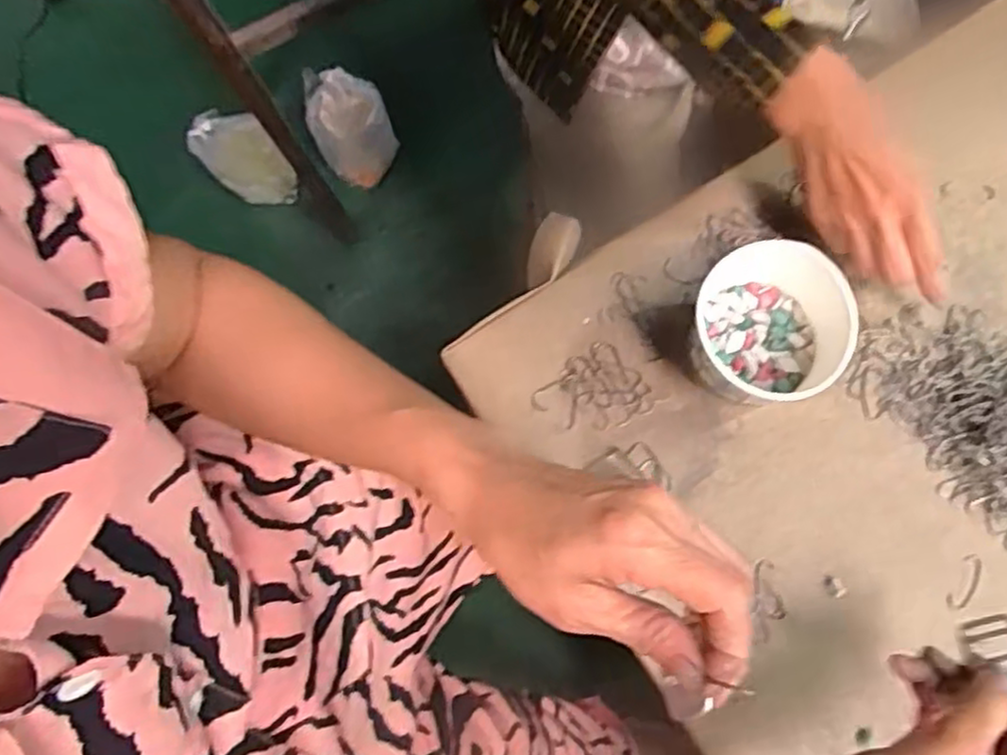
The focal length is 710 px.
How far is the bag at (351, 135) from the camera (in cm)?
126.3
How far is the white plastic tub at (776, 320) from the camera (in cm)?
44.8
